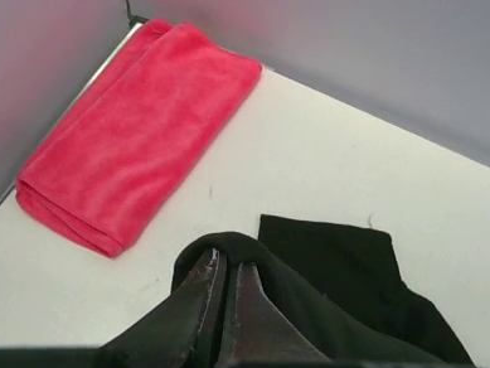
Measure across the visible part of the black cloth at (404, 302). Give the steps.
Real size ~ 20.9 cm
Opposite edges: (298, 220), (464, 348)
Apparent size = sqrt((464 - 298)**2 + (348 - 220)**2) = 210 px
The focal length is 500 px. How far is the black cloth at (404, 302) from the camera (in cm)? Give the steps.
Distance from the camera = focal length * real size / apparent size = 500 * 20.9 / 210 = 49.8 cm
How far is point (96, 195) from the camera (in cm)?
52.6
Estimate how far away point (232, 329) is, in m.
0.09
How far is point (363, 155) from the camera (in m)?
0.58
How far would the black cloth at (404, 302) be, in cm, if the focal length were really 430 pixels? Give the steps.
Distance from the camera = focal length * real size / apparent size = 430 * 20.9 / 210 = 42.8 cm
